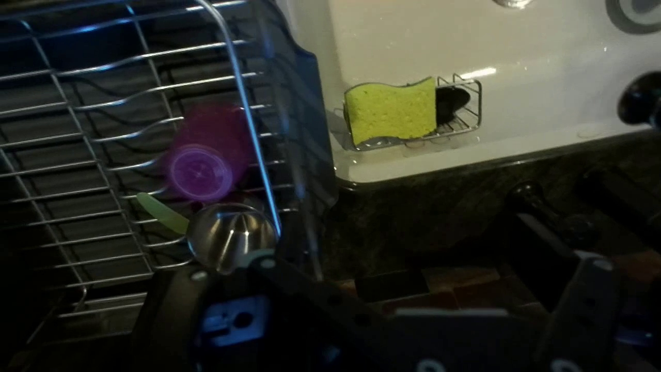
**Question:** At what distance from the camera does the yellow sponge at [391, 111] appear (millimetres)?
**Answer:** I'd estimate 493 mm.

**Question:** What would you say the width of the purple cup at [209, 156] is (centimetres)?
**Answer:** roughly 6.4 cm

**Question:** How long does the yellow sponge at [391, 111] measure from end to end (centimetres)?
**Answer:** Roughly 11.7 cm.

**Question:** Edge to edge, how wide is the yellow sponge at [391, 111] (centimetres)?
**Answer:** 6.8 cm

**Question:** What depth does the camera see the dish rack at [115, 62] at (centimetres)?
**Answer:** Somewhere near 32.7 cm.

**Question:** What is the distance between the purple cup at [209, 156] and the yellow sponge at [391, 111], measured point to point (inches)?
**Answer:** Around 10.5 in, point to point.

